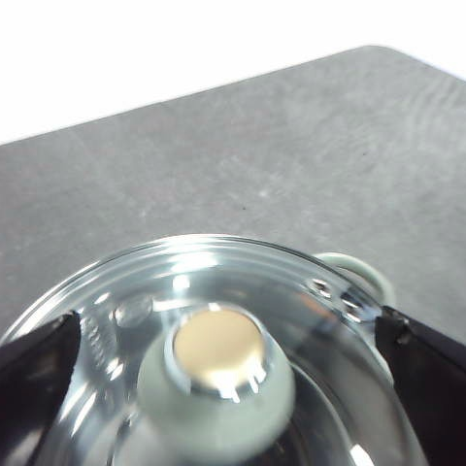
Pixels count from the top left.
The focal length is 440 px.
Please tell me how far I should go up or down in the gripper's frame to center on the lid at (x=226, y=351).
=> It's 38 millimeters down in the gripper's frame.
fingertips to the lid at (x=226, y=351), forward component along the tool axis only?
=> Looks like 39 millimeters.
